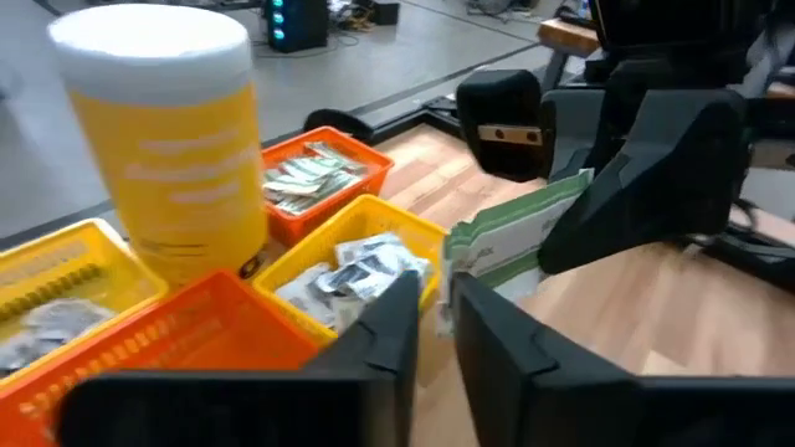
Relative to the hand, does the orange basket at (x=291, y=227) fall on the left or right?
left
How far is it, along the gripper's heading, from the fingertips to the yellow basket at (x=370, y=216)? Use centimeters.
28.8 cm
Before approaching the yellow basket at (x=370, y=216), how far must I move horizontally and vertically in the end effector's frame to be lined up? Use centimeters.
4.1 cm to the left, 7.3 cm down
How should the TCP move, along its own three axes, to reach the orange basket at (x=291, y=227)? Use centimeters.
11.1 cm to the left, 7.1 cm down, 25.1 cm forward
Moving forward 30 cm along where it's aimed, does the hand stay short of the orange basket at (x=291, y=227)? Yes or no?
no
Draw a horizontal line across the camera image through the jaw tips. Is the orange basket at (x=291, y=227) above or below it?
above
